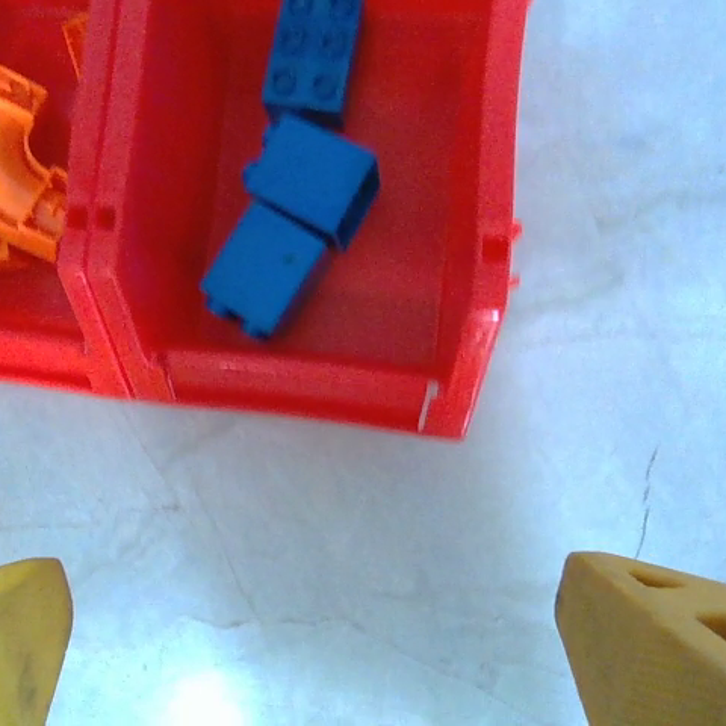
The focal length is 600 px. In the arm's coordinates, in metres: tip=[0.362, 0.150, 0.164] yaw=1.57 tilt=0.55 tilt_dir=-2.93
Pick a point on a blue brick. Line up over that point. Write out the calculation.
Blue brick: at (315, 41)
Spot straight below the gripper: (359, 481)
Error right in the image ≈ -0.012 m
Error up in the image ≈ 0.169 m
Image right, in the arm's axes = (cos(yaw), sin(yaw)) = (cos(1.57), sin(1.57)) = (0.001, 1.000)
Image up, in the arm's axes = (-sin(yaw), cos(yaw)) = (-1.000, 0.001)
Move = error right × image right + error up × image up = -0.012 × (0.001, 1.000) + 0.169 × (-1.000, 0.001) = (-0.169, -0.012) m
New position = tip + move = (0.362, 0.150) + (-0.169, -0.012) = (0.193, 0.138) m
Distance to move = √((-0.169)² + (-0.012)²) = 0.169 m
Lined up to begin with (within 0.02 m)? 0.169 ≥ 0.02, so no
